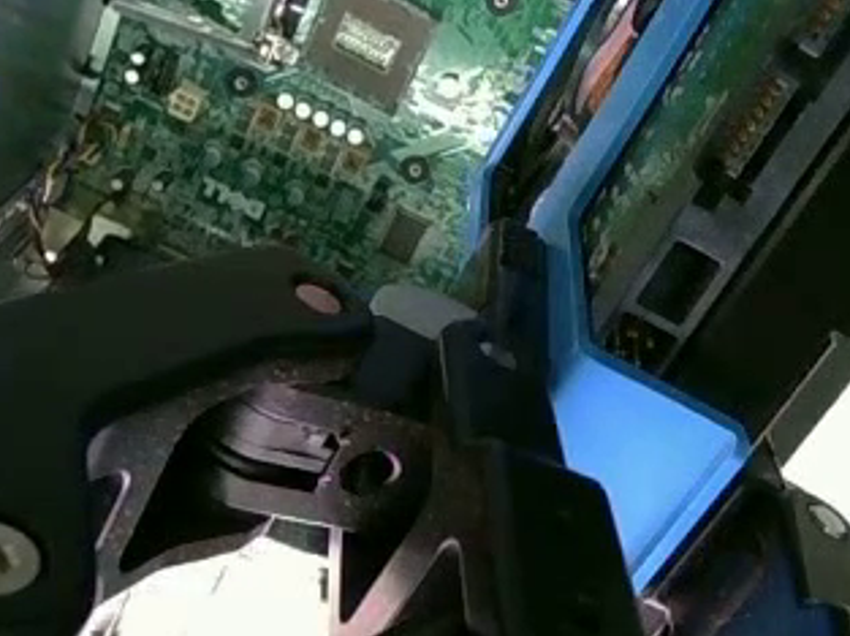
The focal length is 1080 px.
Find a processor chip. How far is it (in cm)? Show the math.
Location: (367, 36)
Opposite edges: (321, 17), (415, 64)
Size in the image = √((415 − 321)² + (64 − 17)²) = 105 px
True size ≈ 3.9 cm
Distance = focal length × true size ÷ size in the image = 1080 × 3.9 ÷ 105 = 40.1 cm
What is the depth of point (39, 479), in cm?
7.4
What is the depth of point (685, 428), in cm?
12.9
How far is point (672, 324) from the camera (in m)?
0.134
